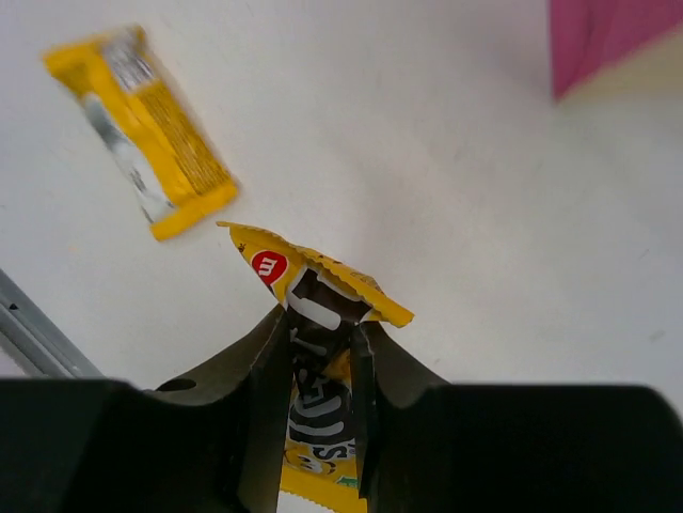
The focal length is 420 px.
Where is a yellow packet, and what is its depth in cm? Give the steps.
Pixel: (110, 70)
Endpoints: (88, 38), (198, 220)
Size in pixels = sqrt((198 - 88)**2 + (220 - 38)**2) = 213 px
Physical size ~ 12.7 cm
Depth = focal length * physical size / size in pixels = 420 * 12.7 / 213 = 25.0 cm
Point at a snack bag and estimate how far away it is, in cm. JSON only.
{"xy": [326, 296], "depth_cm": 13.4}
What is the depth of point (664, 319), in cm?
25.2
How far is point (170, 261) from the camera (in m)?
0.28
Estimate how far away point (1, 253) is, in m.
0.30
